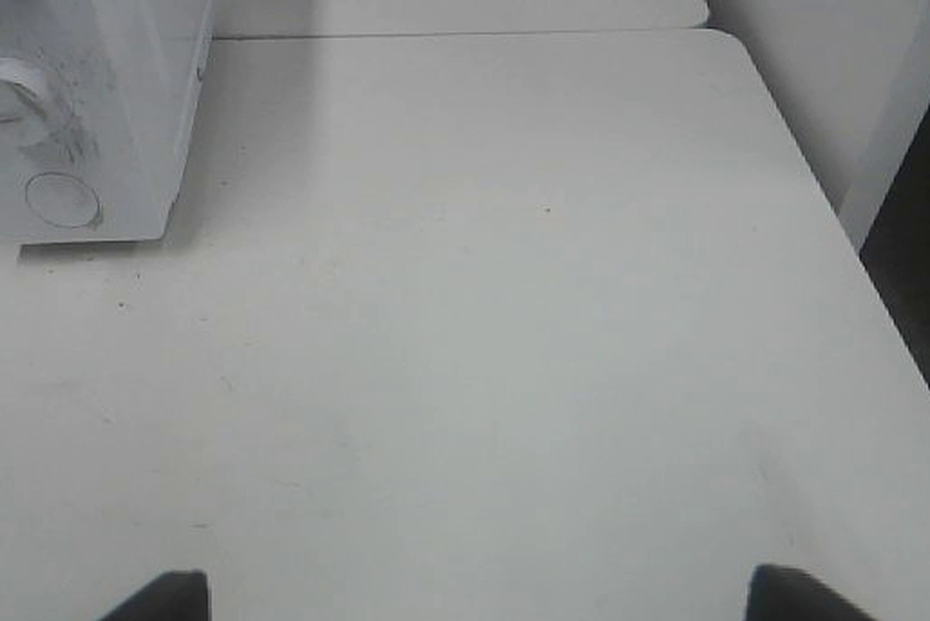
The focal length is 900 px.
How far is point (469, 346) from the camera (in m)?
0.482
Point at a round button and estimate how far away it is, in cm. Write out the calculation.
Location: (62, 200)
Edge pixels: (26, 200), (98, 200)
Apparent size = 98 - 26 = 72 px
True size ≈ 3.7 cm
Depth = focal length * true size / apparent size = 900 * 3.7 / 72 = 46.2 cm
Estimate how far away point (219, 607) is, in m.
0.383
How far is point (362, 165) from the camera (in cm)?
58.6
